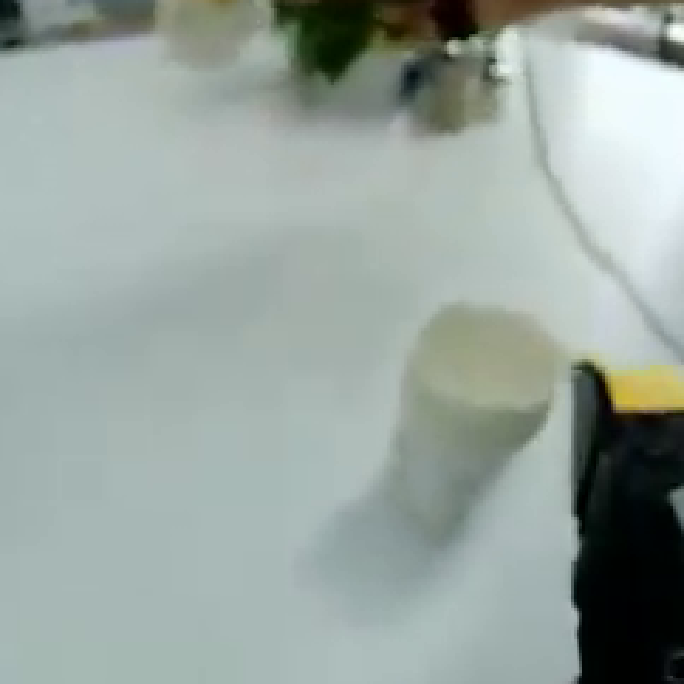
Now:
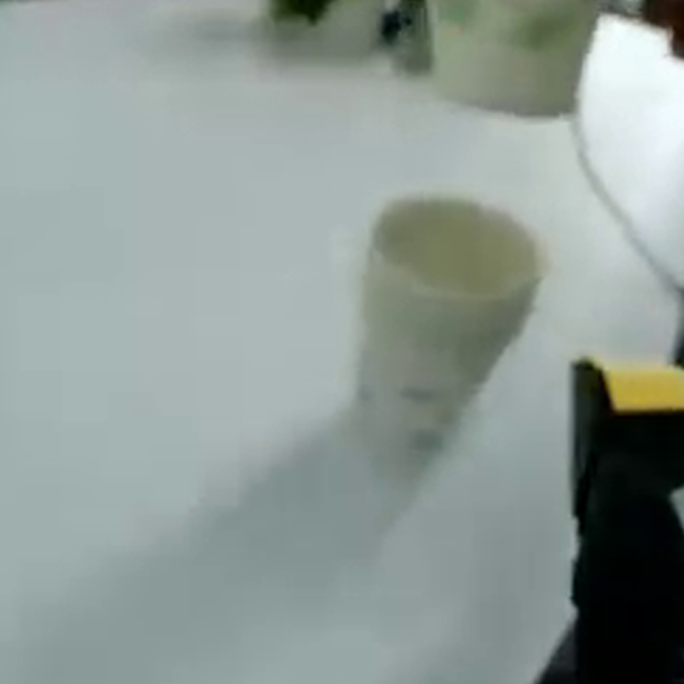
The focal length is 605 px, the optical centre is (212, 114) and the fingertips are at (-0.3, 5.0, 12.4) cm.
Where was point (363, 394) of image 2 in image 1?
[385, 459]
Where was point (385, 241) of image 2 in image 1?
[422, 327]
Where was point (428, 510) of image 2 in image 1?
[445, 570]
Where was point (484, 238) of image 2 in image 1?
[515, 336]
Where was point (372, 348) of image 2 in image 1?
[392, 411]
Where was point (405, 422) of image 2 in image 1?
[426, 489]
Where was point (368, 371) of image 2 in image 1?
[389, 435]
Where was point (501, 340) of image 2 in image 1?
[520, 442]
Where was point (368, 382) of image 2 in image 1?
[390, 447]
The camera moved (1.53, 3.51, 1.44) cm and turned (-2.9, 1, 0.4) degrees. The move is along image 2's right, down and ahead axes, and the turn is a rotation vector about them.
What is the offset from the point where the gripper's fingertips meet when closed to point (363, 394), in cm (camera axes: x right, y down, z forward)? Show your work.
In image 1: (385, 459)
Lens distortion: too large to triangulate
Depth ~ 25.3 cm
Right of the camera ~ 7.0 cm
Down from the camera ~ 13.0 cm
From the fingertips = (right, down, depth) - fingertips = (7.0, 13.0, 25.3) - (-0.3, 5.0, 12.4) = (7.3, 8.0, 12.9) cm
Is that point where the fingertips would close? no
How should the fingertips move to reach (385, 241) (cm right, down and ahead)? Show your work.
In image 1: (422, 327)
Lens distortion: too large to triangulate
Depth ~ 23.9 cm
Right of the camera ~ 7.2 cm
Down from the camera ~ 5.3 cm
From the fingertips = (right, down, depth) - fingertips = (7.2, 5.3, 23.9) - (-0.3, 5.0, 12.4) = (7.5, 0.3, 11.5) cm
Is that point where the fingertips would close? no
